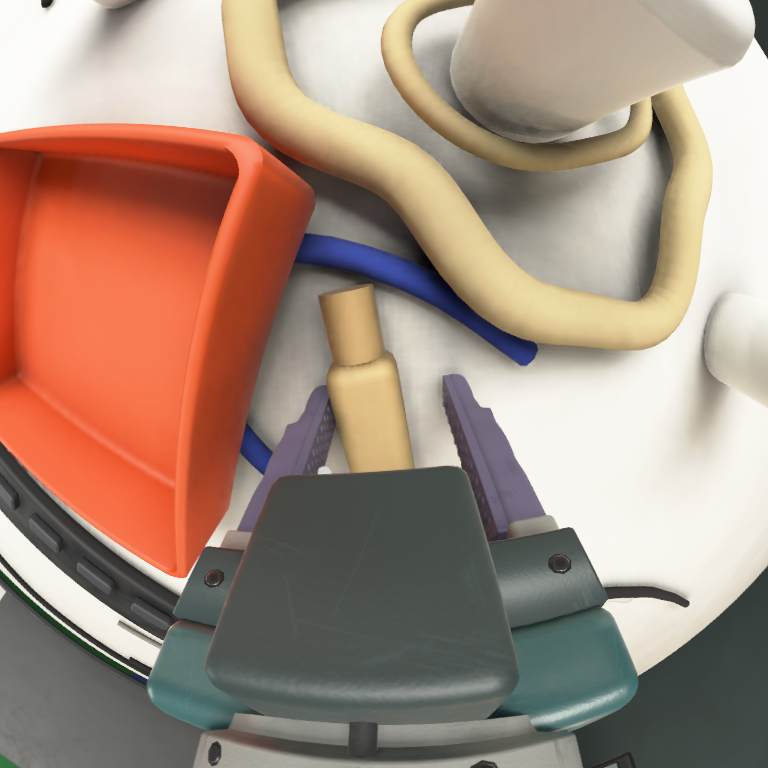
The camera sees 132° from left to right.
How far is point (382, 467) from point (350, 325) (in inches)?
2.63

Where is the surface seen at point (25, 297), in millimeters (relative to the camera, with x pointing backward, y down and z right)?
(-129, -60, -249)

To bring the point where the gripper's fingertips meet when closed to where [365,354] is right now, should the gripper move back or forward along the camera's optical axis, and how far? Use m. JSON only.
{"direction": "back", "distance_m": 0.033}

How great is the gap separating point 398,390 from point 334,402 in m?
0.03

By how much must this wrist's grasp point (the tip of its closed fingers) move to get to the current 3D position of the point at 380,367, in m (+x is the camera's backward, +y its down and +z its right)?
(0.032, -0.012, -0.004)

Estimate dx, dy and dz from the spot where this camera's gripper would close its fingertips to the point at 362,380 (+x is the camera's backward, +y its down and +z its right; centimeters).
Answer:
(3.2, -0.7, -1.2)

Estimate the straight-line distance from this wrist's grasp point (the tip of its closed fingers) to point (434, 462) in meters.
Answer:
0.05

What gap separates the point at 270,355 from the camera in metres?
0.16

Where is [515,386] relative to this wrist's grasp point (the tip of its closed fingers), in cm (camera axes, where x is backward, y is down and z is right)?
(-0.3, -0.4, 6.9)

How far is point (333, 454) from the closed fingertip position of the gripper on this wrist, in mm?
49

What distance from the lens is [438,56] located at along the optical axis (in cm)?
10.5

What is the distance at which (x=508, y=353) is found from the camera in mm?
153

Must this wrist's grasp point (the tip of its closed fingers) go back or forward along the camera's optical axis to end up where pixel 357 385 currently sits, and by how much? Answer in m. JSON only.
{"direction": "back", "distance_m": 0.032}

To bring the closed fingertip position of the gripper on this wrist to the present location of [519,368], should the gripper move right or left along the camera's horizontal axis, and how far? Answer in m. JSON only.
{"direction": "right", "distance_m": 0.069}

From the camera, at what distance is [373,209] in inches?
5.39

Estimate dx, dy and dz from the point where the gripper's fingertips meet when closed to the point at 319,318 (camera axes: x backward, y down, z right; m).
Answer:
(0.013, -0.037, -0.034)

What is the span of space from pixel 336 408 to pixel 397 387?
0.03 m

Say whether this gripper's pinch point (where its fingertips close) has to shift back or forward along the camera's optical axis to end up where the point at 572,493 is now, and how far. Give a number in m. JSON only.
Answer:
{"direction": "forward", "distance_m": 0.036}

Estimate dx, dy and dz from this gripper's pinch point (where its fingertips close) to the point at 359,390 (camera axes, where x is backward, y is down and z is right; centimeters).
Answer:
(3.1, -0.3, -1.3)

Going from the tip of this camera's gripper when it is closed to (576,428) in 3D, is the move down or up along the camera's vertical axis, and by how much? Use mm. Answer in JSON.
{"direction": "down", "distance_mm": 22}
